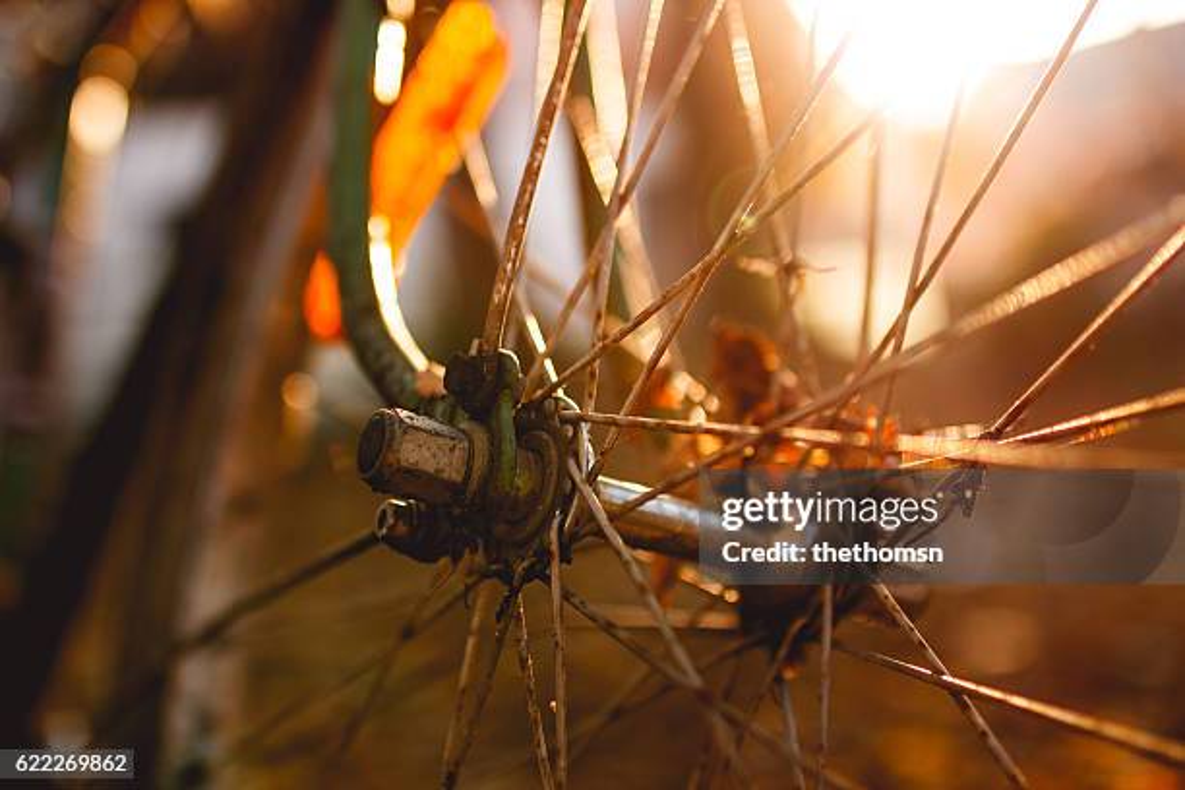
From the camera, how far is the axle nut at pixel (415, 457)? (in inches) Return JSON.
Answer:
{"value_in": 12.0}
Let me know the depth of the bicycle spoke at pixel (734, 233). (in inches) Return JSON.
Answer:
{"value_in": 12.7}
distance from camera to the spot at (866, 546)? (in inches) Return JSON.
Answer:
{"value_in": 13.2}
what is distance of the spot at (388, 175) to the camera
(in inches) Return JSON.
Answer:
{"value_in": 18.8}
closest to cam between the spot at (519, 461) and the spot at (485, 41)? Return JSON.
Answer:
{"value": "spot at (519, 461)"}
